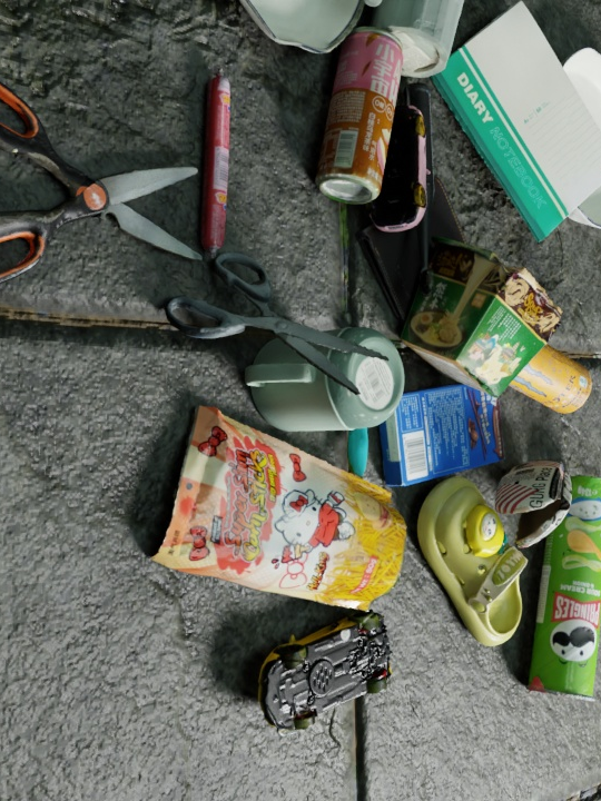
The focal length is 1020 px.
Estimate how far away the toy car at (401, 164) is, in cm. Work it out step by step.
Endpoints: (419, 109), (385, 232)
Physical span ≈ 11.7 cm
Span in pixels = sqrt((419 - 385)^2 + (232 - 109)^2) = 128 px
Distance from the camera = focal length * physical span / span in pixels = 1020 * 11.7 / 128 = 93.2 cm
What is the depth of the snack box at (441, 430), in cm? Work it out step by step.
Endpoints: (380, 437), (501, 437)
Physical span ≈ 11.7 cm
Span in pixels = 501 - 380 = 121 px
Distance from the camera = focal length * physical span / span in pixels = 1020 * 11.7 / 121 = 98.6 cm
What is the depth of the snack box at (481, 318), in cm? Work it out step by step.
Endpoints: (421, 282), (546, 343)
Physical span ≈ 13.2 cm
Span in pixels = sqrt((546 - 421)^2 + (343 - 282)^2) = 139 px
Distance from the camera = focal length * physical span / span in pixels = 1020 * 13.2 / 139 = 96.9 cm
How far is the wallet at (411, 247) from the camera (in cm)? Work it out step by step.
Endpoints: (360, 214), (407, 318)
Physical span ≈ 11.0 cm
Span in pixels = sqrt((407 - 360)^2 + (318 - 214)^2) = 114 px
Distance from the camera = focal length * physical span / span in pixels = 1020 * 11.0 / 114 = 98.4 cm
